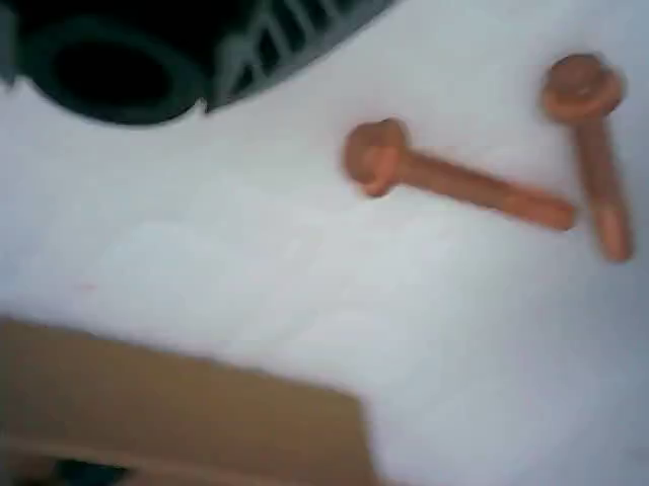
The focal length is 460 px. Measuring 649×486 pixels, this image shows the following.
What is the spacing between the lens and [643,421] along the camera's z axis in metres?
0.196

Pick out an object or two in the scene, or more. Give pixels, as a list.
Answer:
- black sleeve (117, 73)
